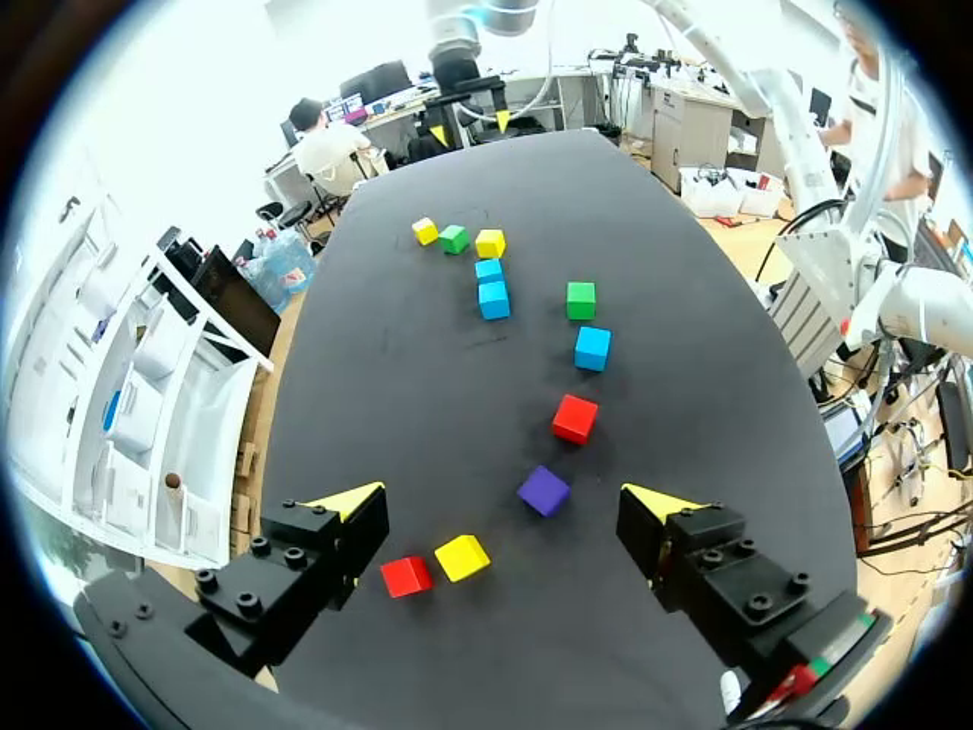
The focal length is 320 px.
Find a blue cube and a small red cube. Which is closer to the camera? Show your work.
Blue cube: pixel (593, 342), depth: about 29.7 cm
Small red cube: pixel (575, 414), depth: about 26.4 cm
Comparison: 26.4 < 29.7
Closer to the camera: small red cube
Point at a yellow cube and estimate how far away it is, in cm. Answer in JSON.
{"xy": [461, 555], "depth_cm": 21.9}
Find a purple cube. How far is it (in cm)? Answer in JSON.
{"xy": [545, 493], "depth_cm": 23.4}
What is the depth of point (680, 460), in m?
0.250
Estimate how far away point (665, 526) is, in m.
0.073
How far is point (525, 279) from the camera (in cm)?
39.8
